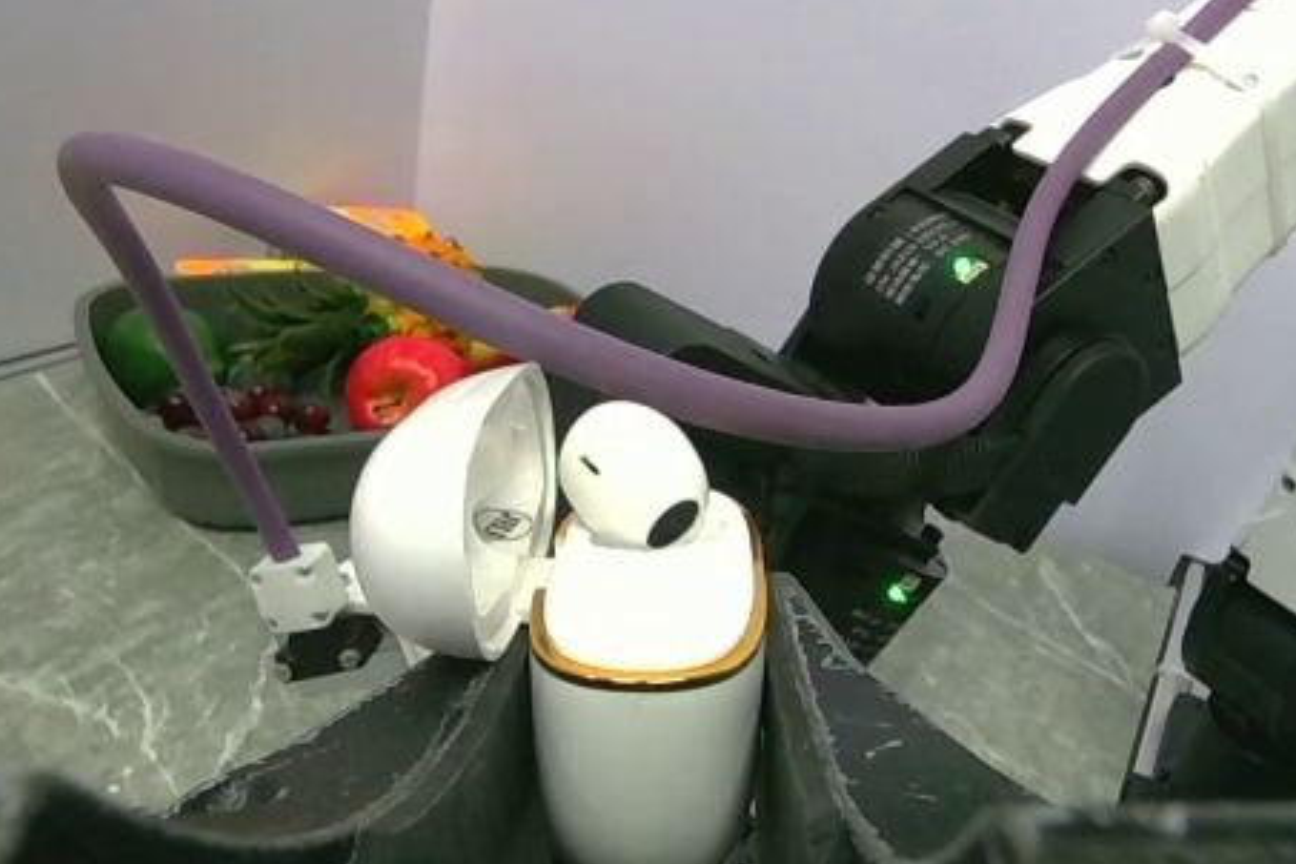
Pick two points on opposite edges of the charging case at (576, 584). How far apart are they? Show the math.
True size ≈ 4.9 cm
Edges: (435, 398), (746, 809)
Apparent size = √((746 - 435)² + (809 - 398)²) = 515 px
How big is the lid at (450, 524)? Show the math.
True size ≈ 2.6 cm
Edges: (434, 649), (470, 380)
Apparent size = √((470 - 434)² + (649 - 380)²) = 271 px
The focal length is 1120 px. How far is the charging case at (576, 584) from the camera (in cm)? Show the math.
Depth = focal length × true size / apparent size = 1120 × 4.9 / 515 = 10.7 cm
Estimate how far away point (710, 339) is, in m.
0.232
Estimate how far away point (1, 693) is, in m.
0.478
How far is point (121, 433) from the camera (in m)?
0.600
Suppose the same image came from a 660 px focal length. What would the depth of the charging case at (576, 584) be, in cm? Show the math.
Depth = focal length × true size / apparent size = 660 × 4.9 / 515 = 6.3 cm
